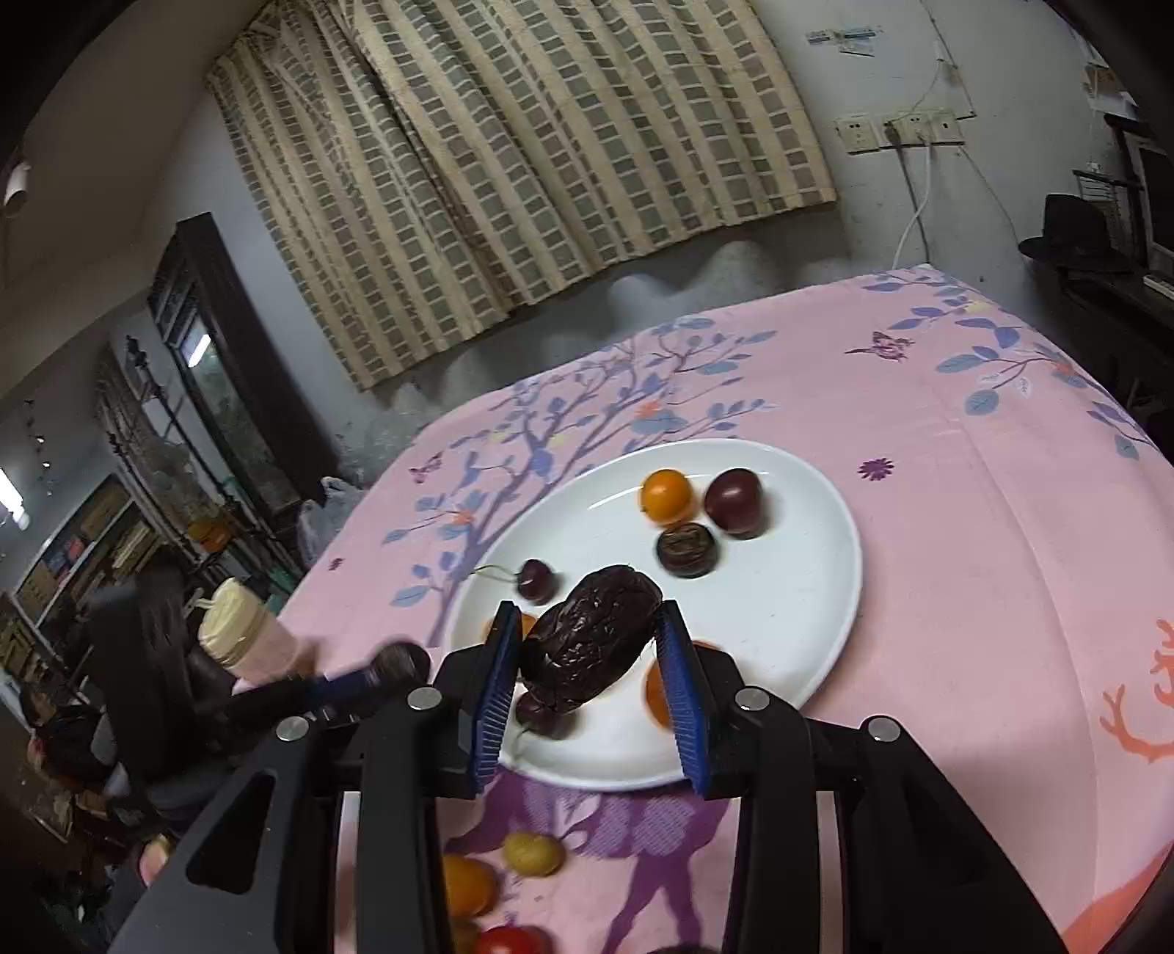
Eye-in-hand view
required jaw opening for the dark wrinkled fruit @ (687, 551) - 0.036 m
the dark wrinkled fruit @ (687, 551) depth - 0.262 m
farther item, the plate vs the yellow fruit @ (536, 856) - the plate
